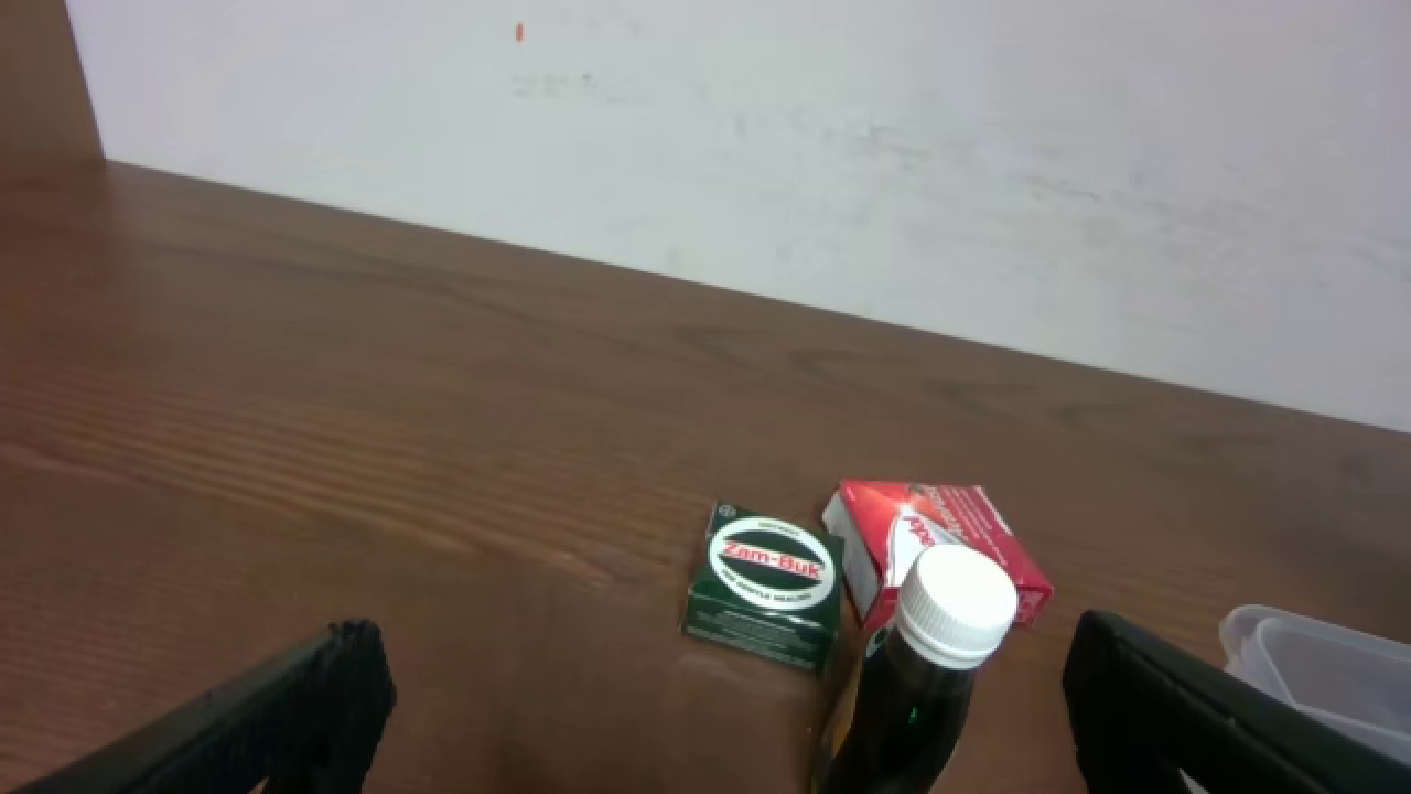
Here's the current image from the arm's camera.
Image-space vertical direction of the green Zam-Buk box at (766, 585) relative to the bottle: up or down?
up

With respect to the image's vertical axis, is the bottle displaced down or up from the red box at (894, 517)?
down

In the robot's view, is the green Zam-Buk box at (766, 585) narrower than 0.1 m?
yes

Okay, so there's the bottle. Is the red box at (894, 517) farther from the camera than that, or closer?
farther

